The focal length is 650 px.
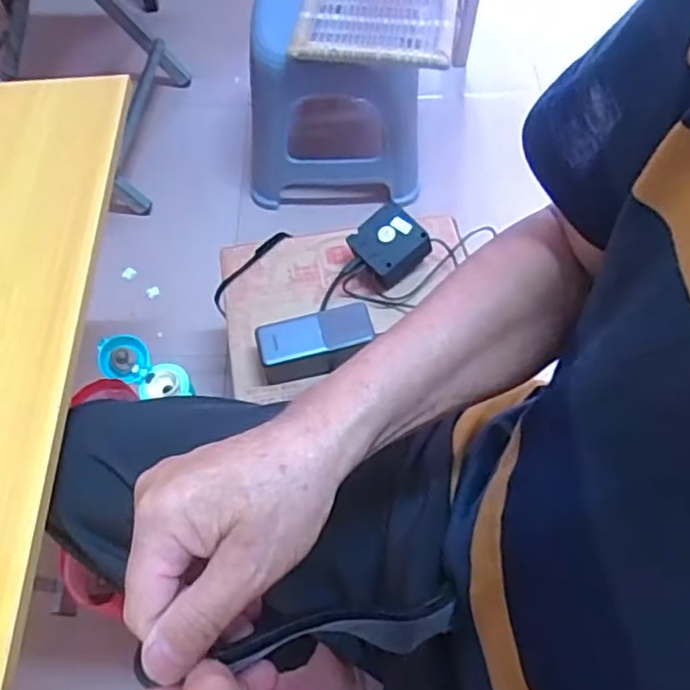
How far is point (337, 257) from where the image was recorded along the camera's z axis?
84.2 centimetres

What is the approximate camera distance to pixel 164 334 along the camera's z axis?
103.6 cm

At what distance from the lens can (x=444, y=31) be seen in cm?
93.5

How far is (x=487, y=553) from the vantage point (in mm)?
357

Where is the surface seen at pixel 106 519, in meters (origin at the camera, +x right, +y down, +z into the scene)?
(-0.173, 0.126, 0.461)

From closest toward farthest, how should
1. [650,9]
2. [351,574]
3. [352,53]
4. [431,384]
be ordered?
1. [650,9]
2. [431,384]
3. [351,574]
4. [352,53]

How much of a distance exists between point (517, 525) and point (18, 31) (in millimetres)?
1427

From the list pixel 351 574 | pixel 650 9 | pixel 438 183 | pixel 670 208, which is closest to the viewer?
pixel 670 208

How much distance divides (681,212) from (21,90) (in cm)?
58.9

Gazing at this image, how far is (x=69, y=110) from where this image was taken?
577 millimetres

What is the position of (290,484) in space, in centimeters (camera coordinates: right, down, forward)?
(-2.5, 6.0, 28.4)

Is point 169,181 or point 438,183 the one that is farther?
point 438,183

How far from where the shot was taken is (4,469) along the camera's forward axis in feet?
1.371

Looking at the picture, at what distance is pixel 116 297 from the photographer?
106.3cm

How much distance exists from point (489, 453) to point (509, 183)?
0.986 m

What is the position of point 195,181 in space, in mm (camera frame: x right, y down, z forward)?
(-279, -305, 1163)

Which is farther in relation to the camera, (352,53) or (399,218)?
(352,53)

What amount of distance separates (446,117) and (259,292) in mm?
655

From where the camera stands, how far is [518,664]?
325mm

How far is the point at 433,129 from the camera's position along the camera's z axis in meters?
1.264

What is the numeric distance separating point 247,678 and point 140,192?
0.993 m
